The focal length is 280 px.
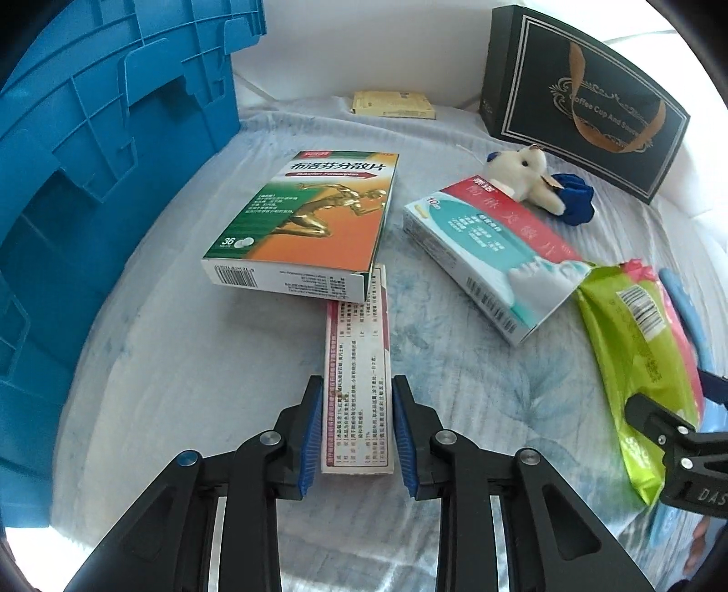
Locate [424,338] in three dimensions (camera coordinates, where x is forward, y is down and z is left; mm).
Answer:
(138, 14, -33)

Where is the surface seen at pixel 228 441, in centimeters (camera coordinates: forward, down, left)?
(11.5, 6.3, 6.3)

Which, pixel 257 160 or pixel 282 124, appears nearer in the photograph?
pixel 257 160

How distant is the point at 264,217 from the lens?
0.138 meters

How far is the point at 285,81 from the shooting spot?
33.2 centimetres

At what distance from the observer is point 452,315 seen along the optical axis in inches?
5.64

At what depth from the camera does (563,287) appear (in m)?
0.120

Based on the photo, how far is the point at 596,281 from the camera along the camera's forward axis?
0.433 ft

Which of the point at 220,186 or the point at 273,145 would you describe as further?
the point at 273,145

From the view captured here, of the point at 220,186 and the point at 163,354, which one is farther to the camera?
the point at 220,186

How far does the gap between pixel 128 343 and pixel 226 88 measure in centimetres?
28.4

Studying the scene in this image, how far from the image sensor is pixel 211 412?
4.78 inches

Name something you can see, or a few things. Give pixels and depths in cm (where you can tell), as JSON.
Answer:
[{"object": "blue crate", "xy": [91, 191]}, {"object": "red-and-teal box", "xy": [492, 255], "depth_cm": 13.7}, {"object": "green-and-orange medicine box", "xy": [314, 223], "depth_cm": 13.2}, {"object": "long narrow pink-and-white box", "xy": [357, 364], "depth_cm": 11.3}]

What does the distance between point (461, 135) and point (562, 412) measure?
0.880ft

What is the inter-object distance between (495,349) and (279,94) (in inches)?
19.10

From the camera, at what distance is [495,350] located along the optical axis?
0.132m

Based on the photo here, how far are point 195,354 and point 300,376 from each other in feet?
0.210

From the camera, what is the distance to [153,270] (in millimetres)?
172
